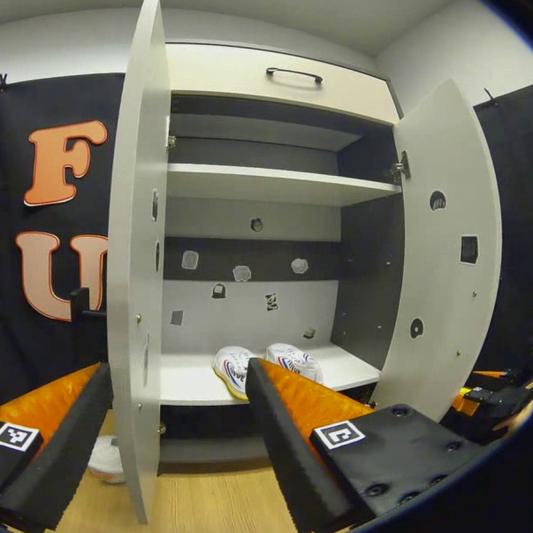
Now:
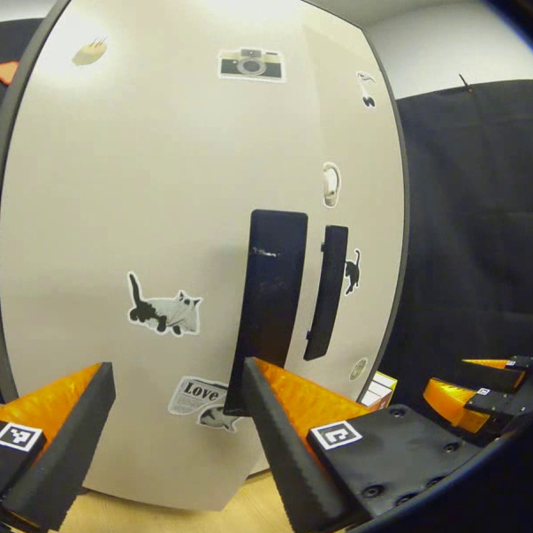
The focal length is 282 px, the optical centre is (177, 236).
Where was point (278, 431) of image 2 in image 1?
on the gripper
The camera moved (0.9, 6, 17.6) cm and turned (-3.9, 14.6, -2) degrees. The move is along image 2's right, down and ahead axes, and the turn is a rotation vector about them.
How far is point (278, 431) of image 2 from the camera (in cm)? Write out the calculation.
In image 1: it moves with the camera, so can't triangulate
Estimated depth ~ 7.5 cm
